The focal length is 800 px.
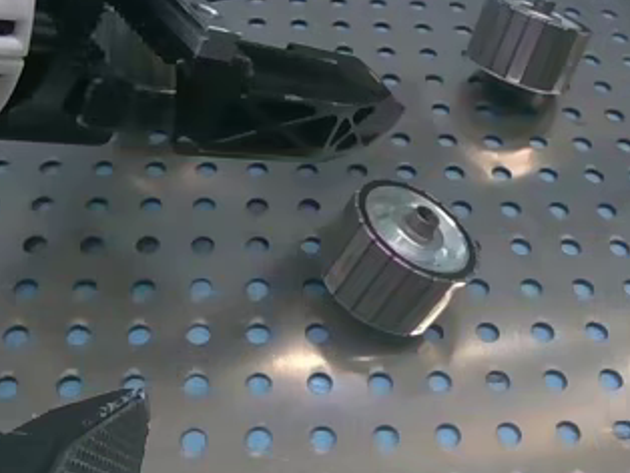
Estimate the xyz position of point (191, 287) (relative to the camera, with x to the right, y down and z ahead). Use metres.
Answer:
(-0.039, 0.017, 0.250)

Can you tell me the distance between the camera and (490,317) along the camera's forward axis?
0.253 meters

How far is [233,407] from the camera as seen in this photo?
0.224m

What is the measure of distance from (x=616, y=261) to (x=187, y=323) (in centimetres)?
14.9

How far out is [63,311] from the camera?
0.784ft

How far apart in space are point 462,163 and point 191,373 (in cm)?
13.3

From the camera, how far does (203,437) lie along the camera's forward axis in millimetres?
218

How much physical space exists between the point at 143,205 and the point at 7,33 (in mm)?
107

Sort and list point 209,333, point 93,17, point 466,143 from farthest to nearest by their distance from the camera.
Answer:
1. point 466,143
2. point 209,333
3. point 93,17

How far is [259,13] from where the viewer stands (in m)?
0.349

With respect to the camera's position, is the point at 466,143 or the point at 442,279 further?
the point at 466,143

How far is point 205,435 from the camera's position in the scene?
218 millimetres

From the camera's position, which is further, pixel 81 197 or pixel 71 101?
pixel 81 197

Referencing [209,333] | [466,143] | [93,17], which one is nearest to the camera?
[93,17]

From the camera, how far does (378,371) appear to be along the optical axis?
23.6cm

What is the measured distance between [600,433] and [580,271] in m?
0.063

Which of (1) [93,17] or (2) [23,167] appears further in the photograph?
(2) [23,167]

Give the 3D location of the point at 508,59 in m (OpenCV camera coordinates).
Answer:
(0.074, -0.067, 0.309)

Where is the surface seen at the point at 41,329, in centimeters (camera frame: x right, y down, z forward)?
(-8.1, 2.8, 23.5)

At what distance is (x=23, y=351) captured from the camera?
229mm

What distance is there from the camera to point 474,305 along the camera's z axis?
0.256 metres

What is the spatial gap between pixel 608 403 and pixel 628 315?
0.037m
